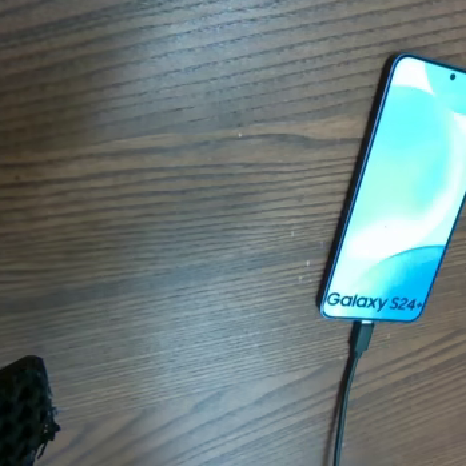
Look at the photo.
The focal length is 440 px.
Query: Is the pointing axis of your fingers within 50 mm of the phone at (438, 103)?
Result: no
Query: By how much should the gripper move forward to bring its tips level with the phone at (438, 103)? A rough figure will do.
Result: 172 mm
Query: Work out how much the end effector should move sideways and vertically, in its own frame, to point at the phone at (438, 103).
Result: 97 mm right / 29 mm up
